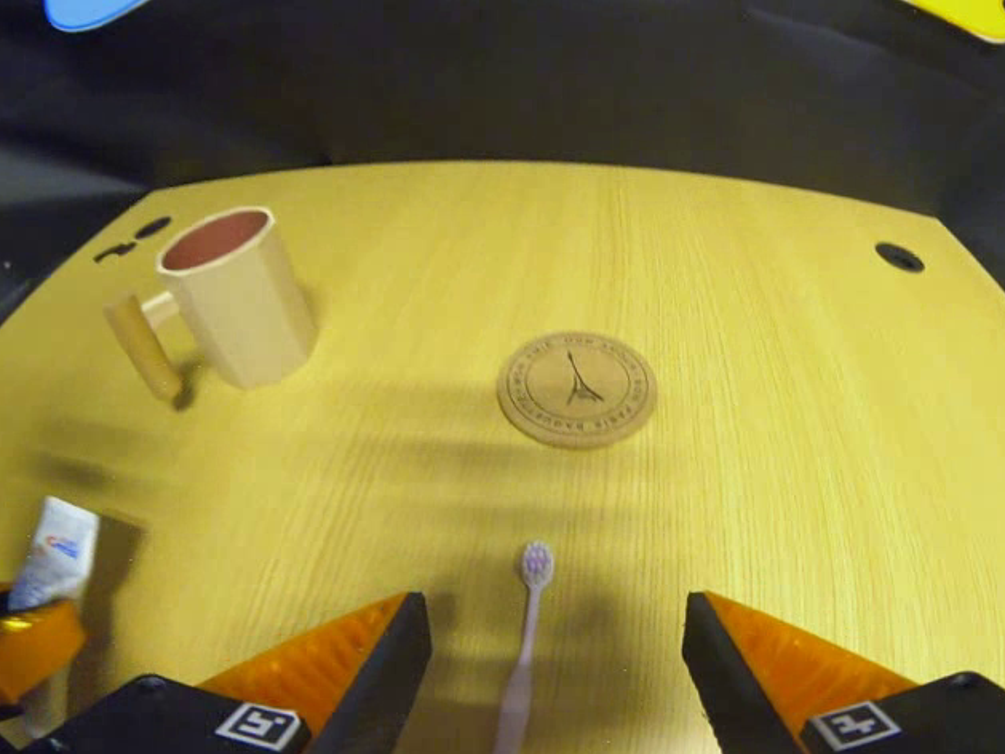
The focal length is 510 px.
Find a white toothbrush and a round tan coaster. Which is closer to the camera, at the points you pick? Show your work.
White toothbrush: at (518, 716), depth ≈ 16.1 cm
Round tan coaster: at (575, 388), depth ≈ 28.6 cm
Depths: 16.1 < 28.6
Answer: white toothbrush
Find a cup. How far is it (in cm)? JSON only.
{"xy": [235, 293], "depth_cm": 23.9}
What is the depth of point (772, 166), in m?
0.461
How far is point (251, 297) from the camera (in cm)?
24.8
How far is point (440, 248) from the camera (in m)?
0.395
